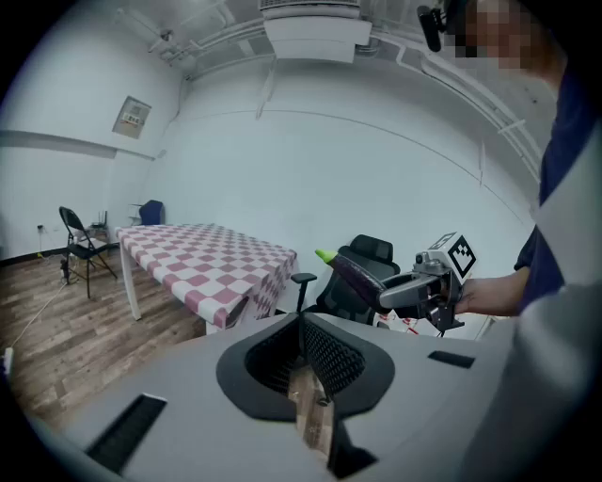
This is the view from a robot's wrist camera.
Prompt: Is the surface at 373,184 less than 2 meters away from where the picture was taken? Return a boolean.
Response: True

Prompt: Checking: how far is the surface at 233,183 from the surface at 339,144 in m? Digits only.
Response: 1.122

Prompt: Do you think the surface at 233,183 or the surface at 396,192 is closer to the camera?
Response: surface at 396,192

Prompt: What's the distance to the surface at 346,138 from the camera position in m? Digits only.
Response: 1.110

Prompt: Compute the depth of the surface at 230,128 in camera coordinates. In m, please. Digits only.
Response: 1.300

Prompt: Estimate the camera's range to the surface at 324,215. In m, please. Digits only.
Response: 1.240

